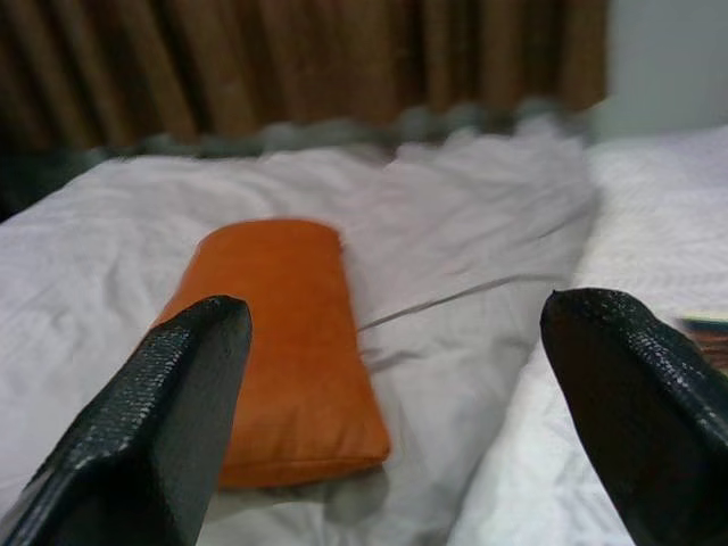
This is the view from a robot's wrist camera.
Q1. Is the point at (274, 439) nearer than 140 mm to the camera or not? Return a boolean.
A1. False

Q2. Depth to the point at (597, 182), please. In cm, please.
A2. 86.9 cm.

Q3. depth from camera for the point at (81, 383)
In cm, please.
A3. 55.8 cm.

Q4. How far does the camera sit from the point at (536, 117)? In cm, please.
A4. 102.7 cm.

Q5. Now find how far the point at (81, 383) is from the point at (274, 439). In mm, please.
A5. 364 mm.

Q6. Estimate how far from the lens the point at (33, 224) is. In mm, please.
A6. 982 mm.

